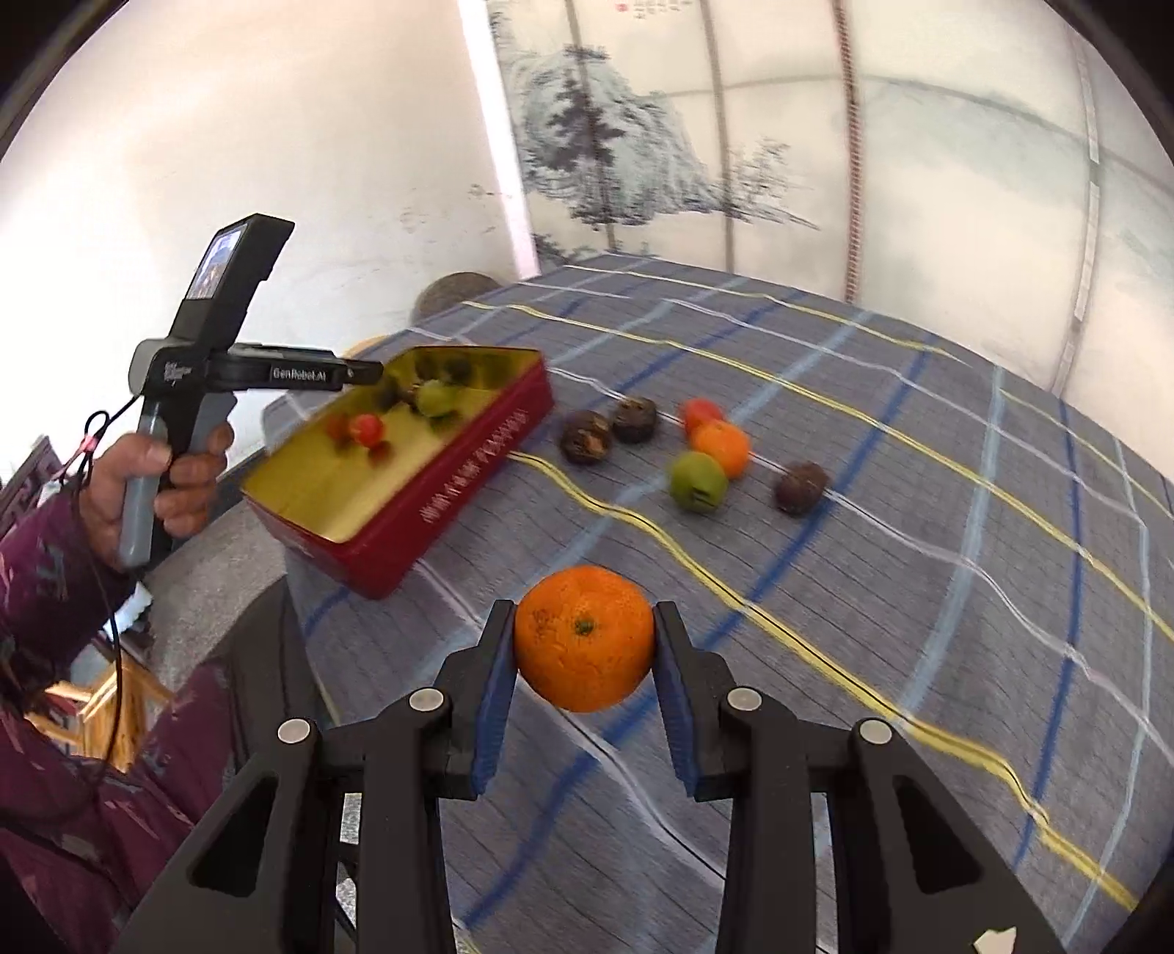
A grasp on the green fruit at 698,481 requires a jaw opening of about 35 millimeters.
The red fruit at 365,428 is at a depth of 369 millimeters.
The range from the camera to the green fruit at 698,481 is 255 millimeters.
